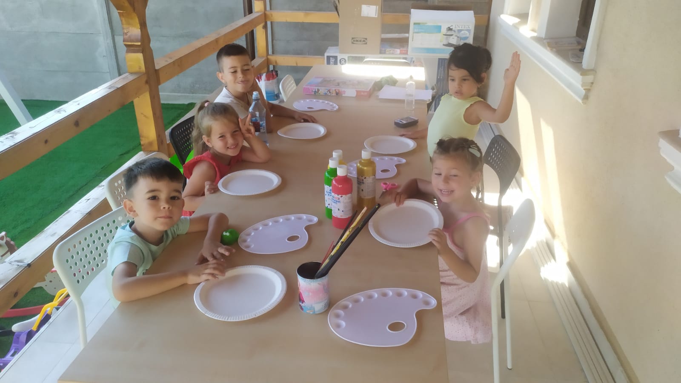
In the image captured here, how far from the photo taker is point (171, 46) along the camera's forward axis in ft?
19.1

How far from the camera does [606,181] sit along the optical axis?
1950 mm

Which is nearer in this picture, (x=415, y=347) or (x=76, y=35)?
(x=415, y=347)

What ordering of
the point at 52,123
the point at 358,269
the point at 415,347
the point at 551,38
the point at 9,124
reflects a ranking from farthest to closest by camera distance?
the point at 9,124 → the point at 551,38 → the point at 52,123 → the point at 358,269 → the point at 415,347

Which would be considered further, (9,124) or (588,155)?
(9,124)

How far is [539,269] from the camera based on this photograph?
2547 mm

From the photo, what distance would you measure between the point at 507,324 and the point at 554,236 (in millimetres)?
955

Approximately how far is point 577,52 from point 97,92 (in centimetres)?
239

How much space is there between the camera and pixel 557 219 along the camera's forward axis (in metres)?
2.56

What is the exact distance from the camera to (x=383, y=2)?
16.9 ft

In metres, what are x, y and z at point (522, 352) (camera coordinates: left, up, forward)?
(-0.79, -0.70, 2.01)

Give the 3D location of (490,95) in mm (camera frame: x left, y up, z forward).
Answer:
(-1465, 936, 4520)

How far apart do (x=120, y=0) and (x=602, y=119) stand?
230 centimetres

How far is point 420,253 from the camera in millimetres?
1280

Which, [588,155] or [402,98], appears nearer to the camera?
[588,155]

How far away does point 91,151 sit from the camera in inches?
173

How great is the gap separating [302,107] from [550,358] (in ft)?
5.64

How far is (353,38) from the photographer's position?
157 inches

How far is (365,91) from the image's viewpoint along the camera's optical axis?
2768mm

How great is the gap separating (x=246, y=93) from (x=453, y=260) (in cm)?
161

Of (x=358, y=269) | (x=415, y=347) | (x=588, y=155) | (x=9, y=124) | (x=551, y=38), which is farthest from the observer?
(x=9, y=124)

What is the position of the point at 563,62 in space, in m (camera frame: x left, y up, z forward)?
(-1.11, 0.64, 2.29)

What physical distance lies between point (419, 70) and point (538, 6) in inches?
33.6
